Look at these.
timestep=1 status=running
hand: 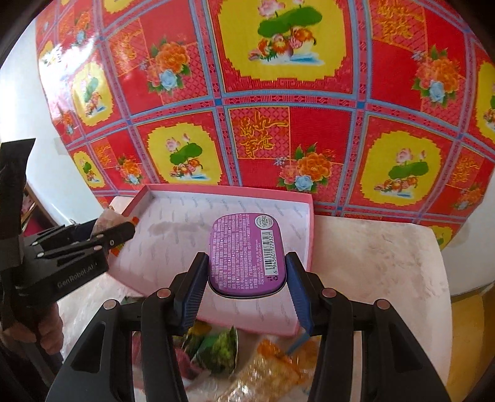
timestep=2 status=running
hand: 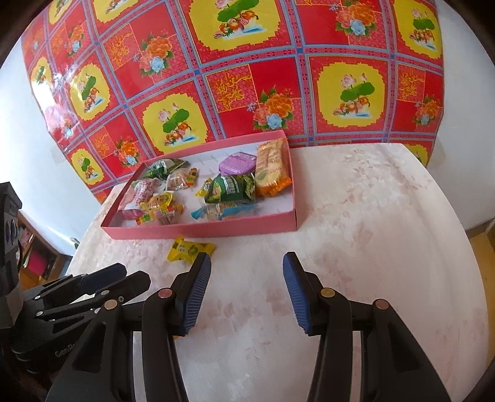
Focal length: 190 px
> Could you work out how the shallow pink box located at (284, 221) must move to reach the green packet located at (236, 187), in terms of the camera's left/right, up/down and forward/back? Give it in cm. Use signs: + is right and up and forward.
-4.7, +3.4, +2.7
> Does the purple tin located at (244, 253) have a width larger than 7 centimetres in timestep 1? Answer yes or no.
No.
